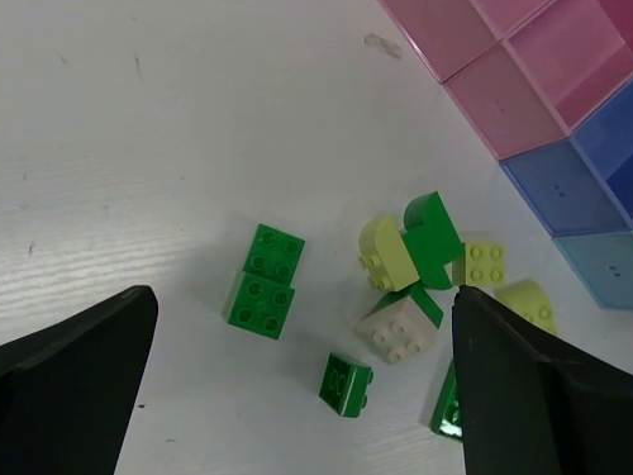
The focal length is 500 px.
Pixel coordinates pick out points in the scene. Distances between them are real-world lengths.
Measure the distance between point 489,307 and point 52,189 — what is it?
0.279 meters

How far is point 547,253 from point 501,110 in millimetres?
122

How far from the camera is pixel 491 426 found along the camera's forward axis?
10.9cm

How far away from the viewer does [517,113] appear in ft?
1.112

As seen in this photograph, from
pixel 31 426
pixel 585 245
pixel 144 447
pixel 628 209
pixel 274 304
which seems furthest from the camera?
pixel 585 245

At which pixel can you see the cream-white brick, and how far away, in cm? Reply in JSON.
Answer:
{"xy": [400, 327], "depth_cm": 30.9}

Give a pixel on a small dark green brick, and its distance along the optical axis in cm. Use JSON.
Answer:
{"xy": [346, 383], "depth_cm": 30.1}

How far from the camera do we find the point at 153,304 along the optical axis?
6.10 inches

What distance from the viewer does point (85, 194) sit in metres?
0.309

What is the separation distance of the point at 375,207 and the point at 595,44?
24.1 centimetres

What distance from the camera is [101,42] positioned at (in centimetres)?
31.7

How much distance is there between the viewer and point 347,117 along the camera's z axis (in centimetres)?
35.8

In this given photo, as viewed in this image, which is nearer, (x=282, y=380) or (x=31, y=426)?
(x=31, y=426)

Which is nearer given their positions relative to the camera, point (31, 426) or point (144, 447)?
point (31, 426)

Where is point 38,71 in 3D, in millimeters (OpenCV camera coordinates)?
(-174, -104, 306)

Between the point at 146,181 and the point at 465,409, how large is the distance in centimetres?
25.4

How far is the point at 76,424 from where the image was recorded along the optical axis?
4.15 inches

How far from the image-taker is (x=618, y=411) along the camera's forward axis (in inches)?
2.40

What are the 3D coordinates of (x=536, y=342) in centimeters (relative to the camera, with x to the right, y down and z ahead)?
(4.3, 2.1, 9.7)
